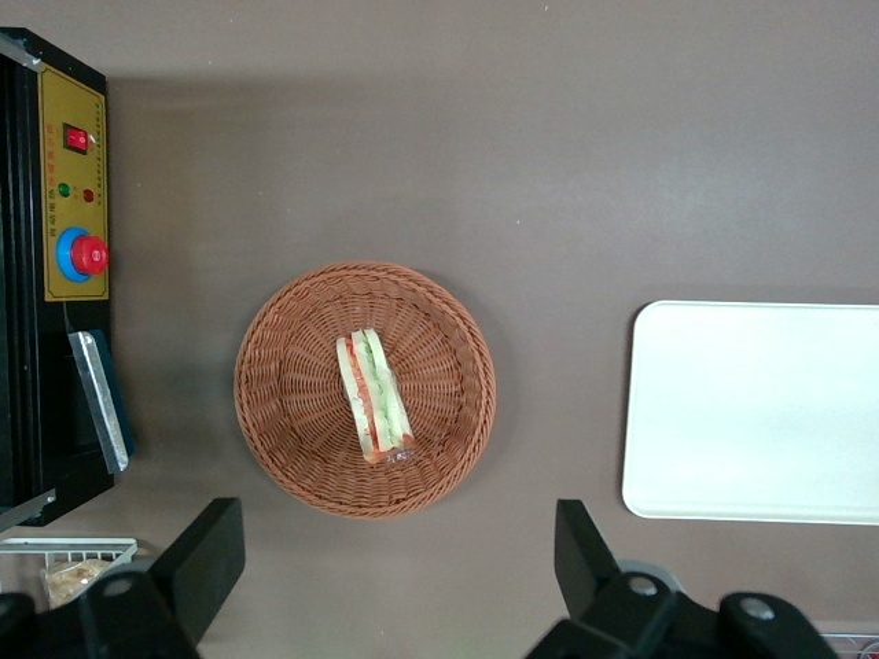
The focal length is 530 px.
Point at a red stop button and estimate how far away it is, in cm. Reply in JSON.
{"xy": [91, 254], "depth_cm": 57.2}
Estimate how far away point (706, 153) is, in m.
0.596
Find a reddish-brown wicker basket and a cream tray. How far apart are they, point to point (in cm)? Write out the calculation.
Reddish-brown wicker basket: pixel (283, 412), depth ≈ 64.0 cm
Cream tray: pixel (756, 412), depth ≈ 62.8 cm
Gap in the image plane ≈ 56.3 cm
Depth gap = 64.0 - 62.8 = 1.2 cm
Distance = √(gap in the image plane² + depth gap²) = √(56.3² + 1.2²) = 56.3 cm
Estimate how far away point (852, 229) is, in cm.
60.0
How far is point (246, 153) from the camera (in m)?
0.617
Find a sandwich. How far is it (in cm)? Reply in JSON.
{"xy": [371, 396], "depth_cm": 55.1}
